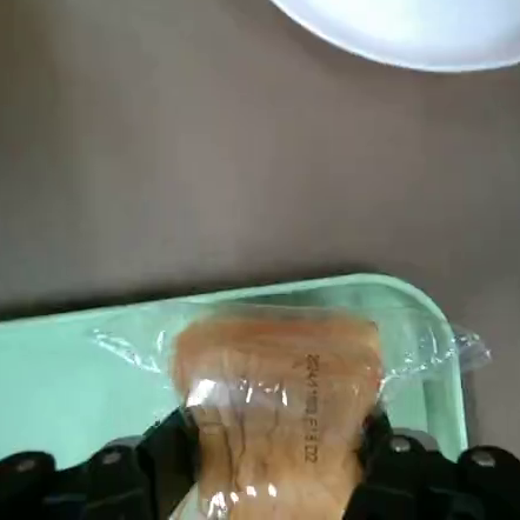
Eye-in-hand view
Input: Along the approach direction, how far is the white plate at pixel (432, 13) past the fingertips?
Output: Around 3.1cm to go.
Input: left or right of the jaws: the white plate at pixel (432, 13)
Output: Pretty sure it's right.
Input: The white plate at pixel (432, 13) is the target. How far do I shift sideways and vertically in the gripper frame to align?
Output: It's 5.4cm to the right and 13.7cm up in the gripper's frame.
